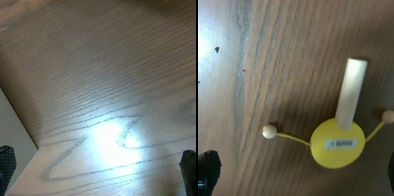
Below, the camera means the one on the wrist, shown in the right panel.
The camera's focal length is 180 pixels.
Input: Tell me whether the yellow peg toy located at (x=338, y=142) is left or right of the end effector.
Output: Right
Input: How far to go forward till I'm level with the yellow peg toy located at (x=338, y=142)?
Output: 0.05 meters
